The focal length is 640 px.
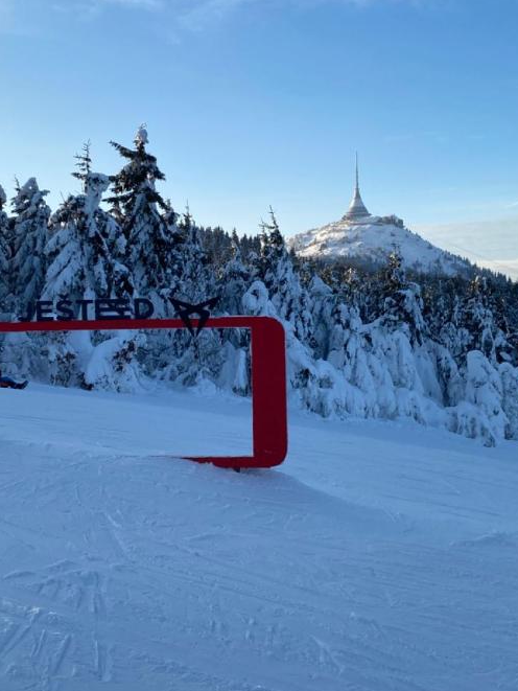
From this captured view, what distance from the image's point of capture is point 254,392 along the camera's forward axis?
255 inches

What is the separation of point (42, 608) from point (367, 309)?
50931mm

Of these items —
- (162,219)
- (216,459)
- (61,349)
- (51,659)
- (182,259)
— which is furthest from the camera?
(182,259)

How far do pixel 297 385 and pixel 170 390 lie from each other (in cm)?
448

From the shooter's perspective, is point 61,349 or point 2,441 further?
point 61,349

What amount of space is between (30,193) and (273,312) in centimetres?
1363

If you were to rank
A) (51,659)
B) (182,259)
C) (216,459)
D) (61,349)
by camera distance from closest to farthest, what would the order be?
1. (51,659)
2. (216,459)
3. (61,349)
4. (182,259)

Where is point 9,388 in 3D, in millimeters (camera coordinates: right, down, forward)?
(-5067, 864, 12989)

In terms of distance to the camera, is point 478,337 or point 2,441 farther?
point 478,337

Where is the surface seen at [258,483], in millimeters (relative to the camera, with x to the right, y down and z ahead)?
(-7, 1262, 5976)

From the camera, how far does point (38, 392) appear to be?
13066mm

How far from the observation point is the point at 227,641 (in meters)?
3.17

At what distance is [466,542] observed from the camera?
492 centimetres

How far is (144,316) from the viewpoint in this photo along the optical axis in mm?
6565

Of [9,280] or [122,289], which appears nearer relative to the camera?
[122,289]

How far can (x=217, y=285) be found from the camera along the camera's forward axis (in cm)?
3290

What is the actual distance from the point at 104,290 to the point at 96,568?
61.4ft

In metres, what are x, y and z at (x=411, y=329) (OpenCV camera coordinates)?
(7.07, -0.74, 29.60)

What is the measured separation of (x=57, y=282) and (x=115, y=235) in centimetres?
258

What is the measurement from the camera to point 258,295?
72.7 feet

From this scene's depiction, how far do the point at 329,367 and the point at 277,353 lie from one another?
15811mm

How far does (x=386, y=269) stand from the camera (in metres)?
30.4

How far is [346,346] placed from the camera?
2542cm
